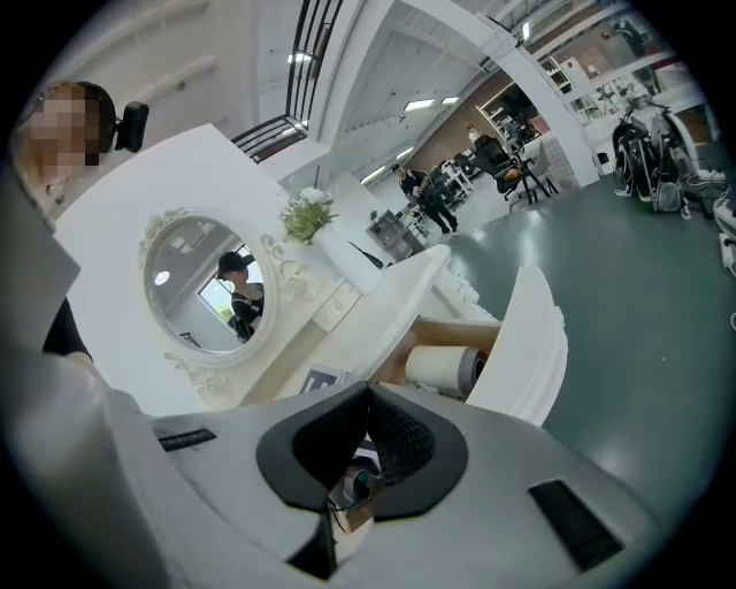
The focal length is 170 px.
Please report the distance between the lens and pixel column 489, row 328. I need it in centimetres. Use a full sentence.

The z-distance from the camera to pixel column 489, row 328 is 19.5 cm.

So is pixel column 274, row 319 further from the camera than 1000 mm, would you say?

nope

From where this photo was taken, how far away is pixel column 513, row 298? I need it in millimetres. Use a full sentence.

Pixel column 513, row 298 is at a depth of 162 mm.

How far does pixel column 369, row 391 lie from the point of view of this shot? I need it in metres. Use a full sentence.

Looking through the camera, pixel column 369, row 391 is about 0.098 m away.

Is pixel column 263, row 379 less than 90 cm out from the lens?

yep

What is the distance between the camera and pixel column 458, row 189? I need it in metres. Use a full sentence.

Pixel column 458, row 189 lies at roughly 3.852 m from the camera.

